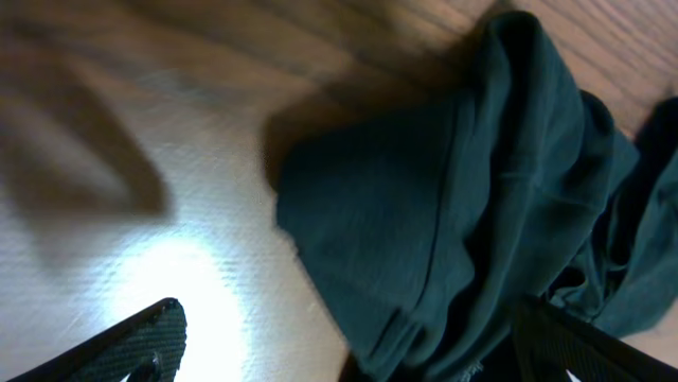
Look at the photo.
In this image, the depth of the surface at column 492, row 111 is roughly 13 cm.
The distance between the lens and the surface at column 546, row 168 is 17 cm.
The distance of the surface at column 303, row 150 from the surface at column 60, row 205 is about 7 cm.
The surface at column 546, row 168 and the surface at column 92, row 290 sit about 20 cm from each other.
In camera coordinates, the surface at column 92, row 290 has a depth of 11 cm.
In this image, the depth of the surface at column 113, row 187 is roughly 10 cm.
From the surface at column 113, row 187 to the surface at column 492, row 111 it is 13 cm.
